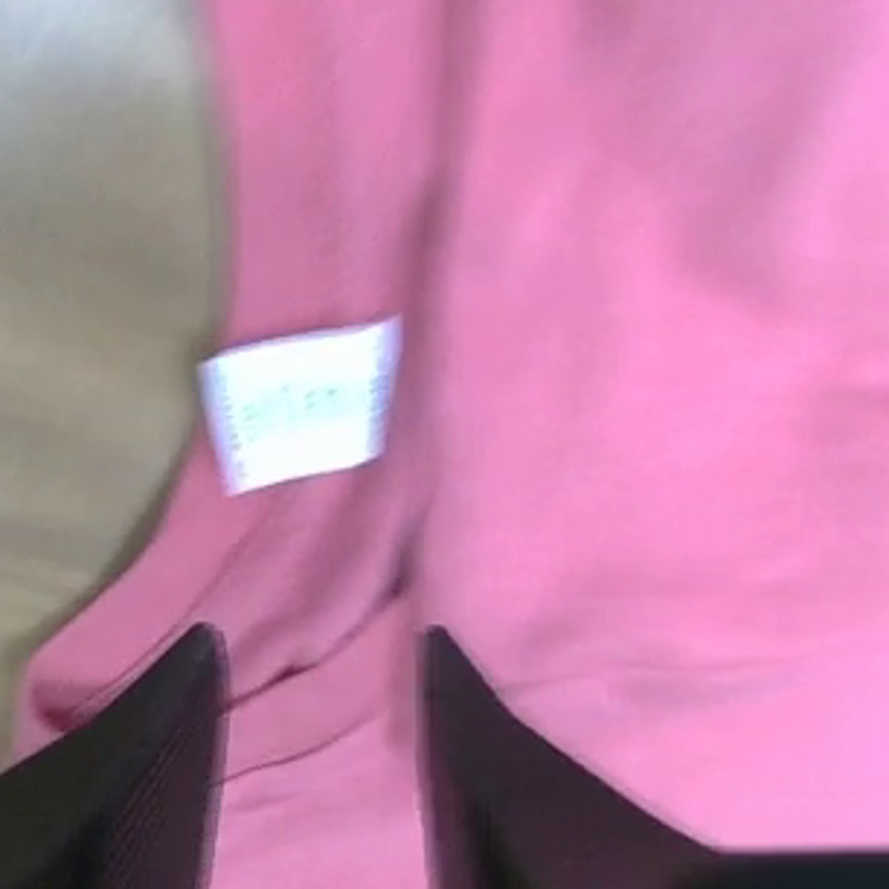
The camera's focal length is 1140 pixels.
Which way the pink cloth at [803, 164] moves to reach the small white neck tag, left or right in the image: left.
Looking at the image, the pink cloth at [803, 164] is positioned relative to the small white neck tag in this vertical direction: up.
